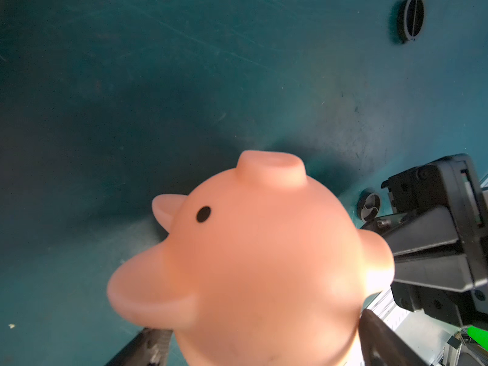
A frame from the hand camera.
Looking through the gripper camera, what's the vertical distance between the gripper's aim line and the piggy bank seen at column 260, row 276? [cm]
Jog 3.2 cm up.
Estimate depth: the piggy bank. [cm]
The piggy bank sits about 7.0 cm away.
